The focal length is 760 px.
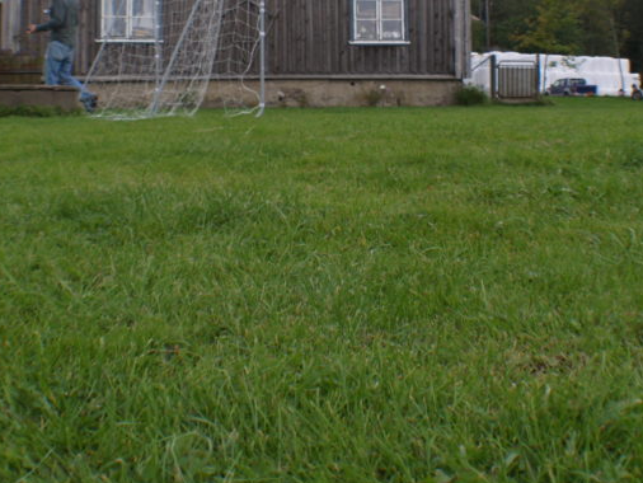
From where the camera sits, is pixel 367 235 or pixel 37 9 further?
pixel 37 9

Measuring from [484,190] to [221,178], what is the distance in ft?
5.32

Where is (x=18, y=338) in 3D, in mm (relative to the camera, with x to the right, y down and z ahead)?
(-832, 256, 2191)

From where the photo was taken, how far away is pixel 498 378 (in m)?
1.86

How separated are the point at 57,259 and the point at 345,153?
3.00 m

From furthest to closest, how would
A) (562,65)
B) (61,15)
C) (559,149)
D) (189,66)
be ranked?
(562,65), (189,66), (61,15), (559,149)

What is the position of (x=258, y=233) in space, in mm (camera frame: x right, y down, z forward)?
(-263, -47, 3269)

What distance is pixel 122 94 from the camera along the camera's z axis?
15983 millimetres

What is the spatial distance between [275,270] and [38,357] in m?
0.92

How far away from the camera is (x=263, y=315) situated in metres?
2.33

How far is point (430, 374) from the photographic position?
190 cm

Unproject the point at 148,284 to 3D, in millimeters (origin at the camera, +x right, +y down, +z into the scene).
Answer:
(-583, 132, 2645)

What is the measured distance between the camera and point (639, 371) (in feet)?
5.99

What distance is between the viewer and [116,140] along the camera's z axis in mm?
6994

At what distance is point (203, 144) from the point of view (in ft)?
21.5

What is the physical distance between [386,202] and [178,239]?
110 centimetres

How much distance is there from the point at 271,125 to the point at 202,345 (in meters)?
6.99

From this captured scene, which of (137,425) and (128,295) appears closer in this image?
(137,425)

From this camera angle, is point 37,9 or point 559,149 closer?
point 559,149

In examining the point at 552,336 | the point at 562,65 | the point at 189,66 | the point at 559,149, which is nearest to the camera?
the point at 552,336

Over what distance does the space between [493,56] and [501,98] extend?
2.15 meters

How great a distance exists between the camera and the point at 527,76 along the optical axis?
751 inches

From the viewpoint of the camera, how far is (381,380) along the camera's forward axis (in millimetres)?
1882
